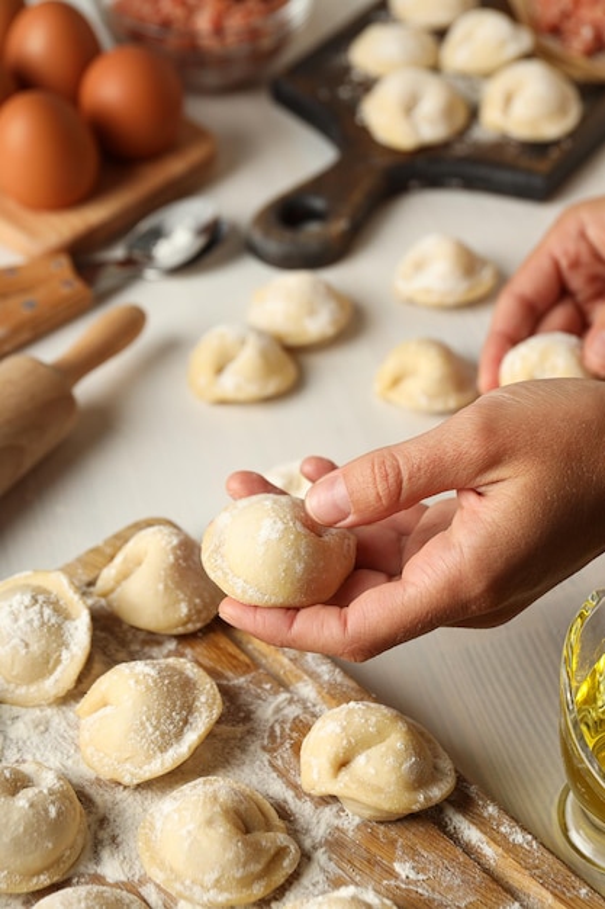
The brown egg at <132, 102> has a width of 4 centimetres.
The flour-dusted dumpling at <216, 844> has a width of 5 centimetres.
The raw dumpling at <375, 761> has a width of 5 centimetres.
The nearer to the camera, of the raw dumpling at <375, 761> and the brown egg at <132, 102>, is the raw dumpling.
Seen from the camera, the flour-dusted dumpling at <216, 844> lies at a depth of 50 centimetres.
